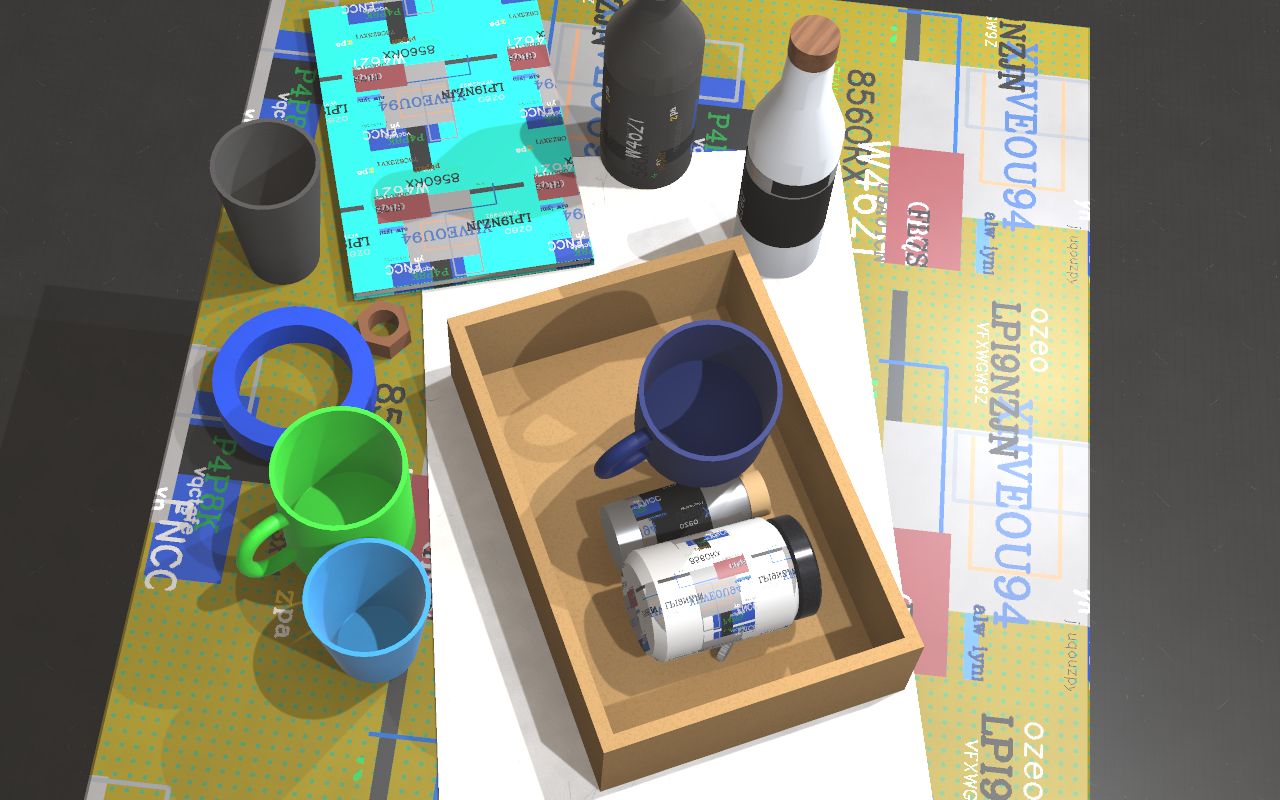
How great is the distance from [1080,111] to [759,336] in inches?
13.07

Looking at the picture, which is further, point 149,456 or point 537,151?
point 149,456

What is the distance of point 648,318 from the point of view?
1.38 meters

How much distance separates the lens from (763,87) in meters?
1.49

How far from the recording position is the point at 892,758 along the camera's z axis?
1.26 m

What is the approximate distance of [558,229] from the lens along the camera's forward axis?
55.71 inches

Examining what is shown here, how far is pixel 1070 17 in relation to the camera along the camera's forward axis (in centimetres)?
233.8

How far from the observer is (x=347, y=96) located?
1458 mm

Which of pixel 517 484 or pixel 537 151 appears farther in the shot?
pixel 537 151

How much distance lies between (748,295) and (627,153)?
0.487ft

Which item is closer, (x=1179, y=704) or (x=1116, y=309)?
(x=1179, y=704)

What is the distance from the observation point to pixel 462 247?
1.41m

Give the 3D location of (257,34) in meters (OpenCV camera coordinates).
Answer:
(-0.421, -0.403, 2.278)

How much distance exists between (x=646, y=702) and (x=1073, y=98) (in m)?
0.56

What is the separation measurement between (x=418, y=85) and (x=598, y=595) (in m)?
0.41

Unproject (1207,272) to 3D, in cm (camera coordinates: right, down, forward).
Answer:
(60.1, -13.5, 218.9)

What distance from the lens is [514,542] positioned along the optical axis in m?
1.30
